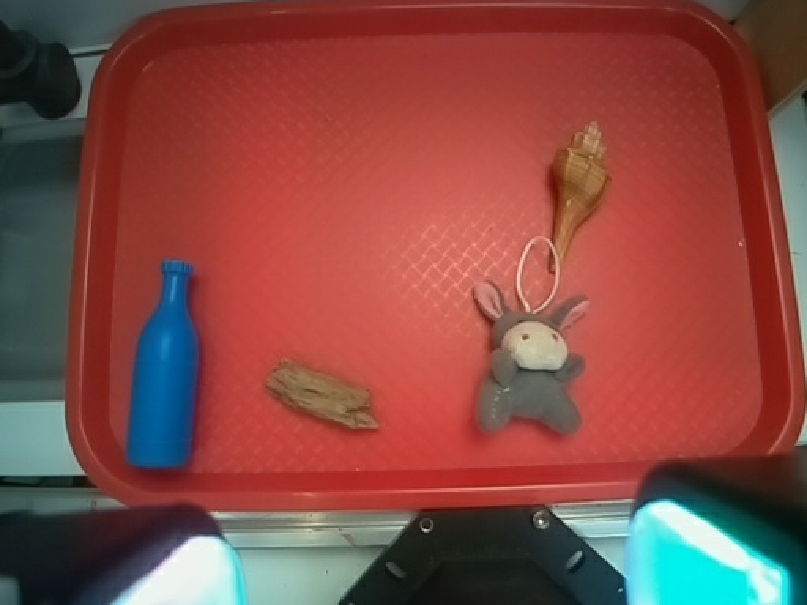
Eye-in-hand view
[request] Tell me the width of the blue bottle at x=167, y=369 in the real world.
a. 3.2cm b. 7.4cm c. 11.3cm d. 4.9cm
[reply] a. 3.2cm
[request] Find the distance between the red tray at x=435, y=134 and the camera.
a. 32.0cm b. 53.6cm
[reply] a. 32.0cm
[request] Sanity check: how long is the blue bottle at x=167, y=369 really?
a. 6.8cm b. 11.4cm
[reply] b. 11.4cm
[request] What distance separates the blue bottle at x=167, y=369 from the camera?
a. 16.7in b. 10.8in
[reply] b. 10.8in
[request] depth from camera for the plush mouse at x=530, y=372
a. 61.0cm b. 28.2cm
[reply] b. 28.2cm
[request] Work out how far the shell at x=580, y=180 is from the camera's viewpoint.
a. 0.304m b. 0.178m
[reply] a. 0.304m
